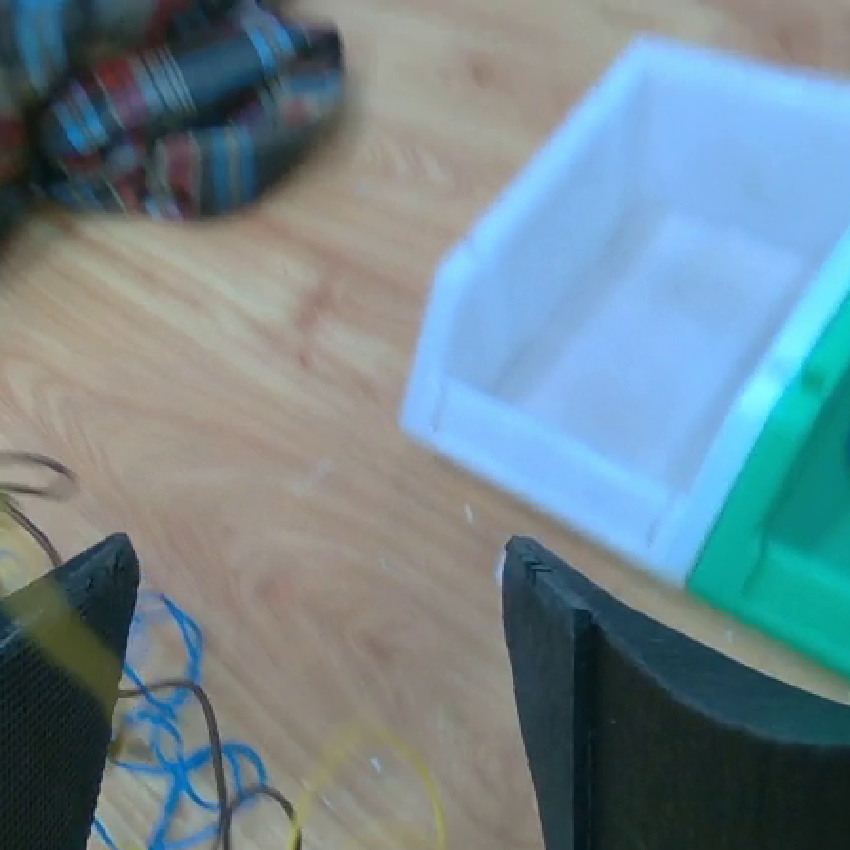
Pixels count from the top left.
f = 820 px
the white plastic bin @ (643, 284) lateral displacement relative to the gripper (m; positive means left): -0.135
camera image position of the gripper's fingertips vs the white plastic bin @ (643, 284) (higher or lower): lower
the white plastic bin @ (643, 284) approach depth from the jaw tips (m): 0.212
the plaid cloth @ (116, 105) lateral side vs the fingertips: left
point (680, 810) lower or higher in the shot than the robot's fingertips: lower
